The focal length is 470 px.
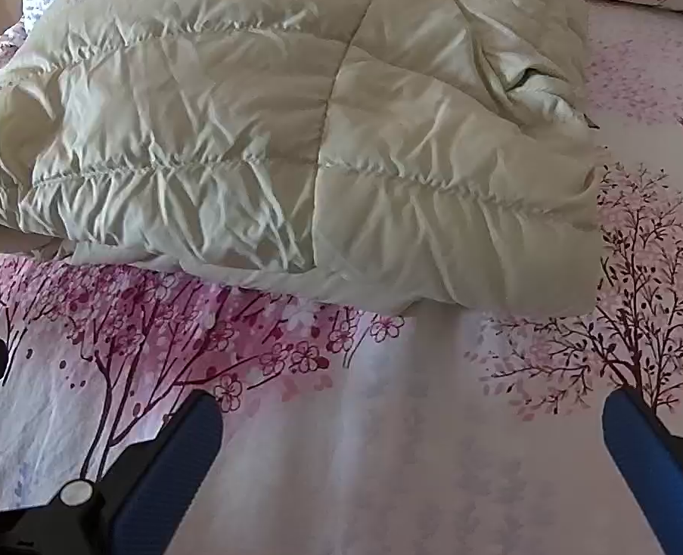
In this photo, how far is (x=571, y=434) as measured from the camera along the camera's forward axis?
0.411 feet

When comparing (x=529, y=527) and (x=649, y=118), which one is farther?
(x=649, y=118)

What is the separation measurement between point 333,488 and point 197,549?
46 millimetres

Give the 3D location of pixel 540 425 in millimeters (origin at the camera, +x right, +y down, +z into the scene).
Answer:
(60, 46, 129)

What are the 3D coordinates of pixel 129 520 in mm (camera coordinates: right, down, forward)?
(-40, 43, 69)

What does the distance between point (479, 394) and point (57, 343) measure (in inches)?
6.48

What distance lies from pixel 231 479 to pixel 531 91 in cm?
15.1

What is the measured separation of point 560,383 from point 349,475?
73mm

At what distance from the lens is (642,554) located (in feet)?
0.318

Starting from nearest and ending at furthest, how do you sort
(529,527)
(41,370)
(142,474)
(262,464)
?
(142,474), (529,527), (262,464), (41,370)

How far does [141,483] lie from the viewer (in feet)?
0.254

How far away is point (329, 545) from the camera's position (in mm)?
115

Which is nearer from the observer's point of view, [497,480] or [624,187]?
[497,480]

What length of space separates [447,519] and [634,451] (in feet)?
0.182

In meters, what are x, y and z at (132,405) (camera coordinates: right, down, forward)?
(-0.074, 0.044, 0.147)

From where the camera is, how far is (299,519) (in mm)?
120

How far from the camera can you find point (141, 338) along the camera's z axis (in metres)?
0.164

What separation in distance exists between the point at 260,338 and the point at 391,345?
4.5 centimetres

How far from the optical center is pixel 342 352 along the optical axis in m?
0.153

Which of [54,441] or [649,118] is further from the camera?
[649,118]

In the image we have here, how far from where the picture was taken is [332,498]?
0.405 ft

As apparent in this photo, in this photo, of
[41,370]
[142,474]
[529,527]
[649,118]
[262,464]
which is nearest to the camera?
[142,474]

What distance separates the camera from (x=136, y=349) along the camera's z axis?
161 millimetres
